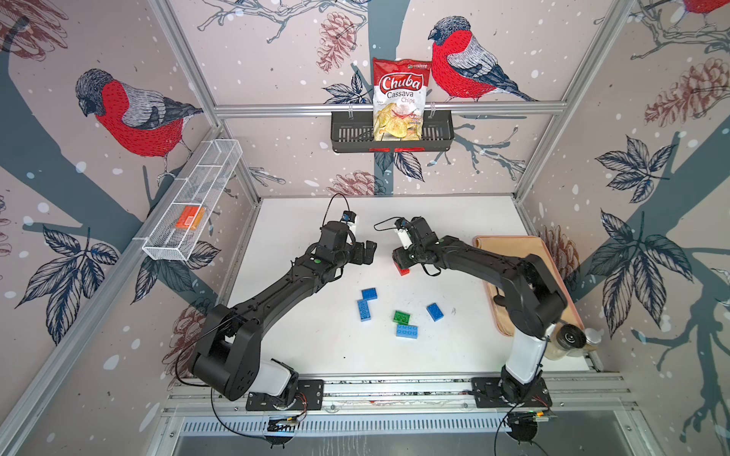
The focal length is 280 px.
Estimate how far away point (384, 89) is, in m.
0.871
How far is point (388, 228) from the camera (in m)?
0.818
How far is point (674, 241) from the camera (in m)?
0.638
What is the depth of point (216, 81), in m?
0.899
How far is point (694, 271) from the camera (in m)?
0.598
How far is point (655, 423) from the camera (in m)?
0.699
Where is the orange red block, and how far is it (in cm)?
(189, 218), 72.4 cm
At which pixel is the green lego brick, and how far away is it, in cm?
(402, 318), 87.5 cm
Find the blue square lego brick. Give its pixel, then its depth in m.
(432, 309), 0.885 m
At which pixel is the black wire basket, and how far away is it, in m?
(349, 131), 0.963 m
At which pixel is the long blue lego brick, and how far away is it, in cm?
(364, 315), 88.0 cm
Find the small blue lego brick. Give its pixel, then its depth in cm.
(370, 294), 91.5 cm
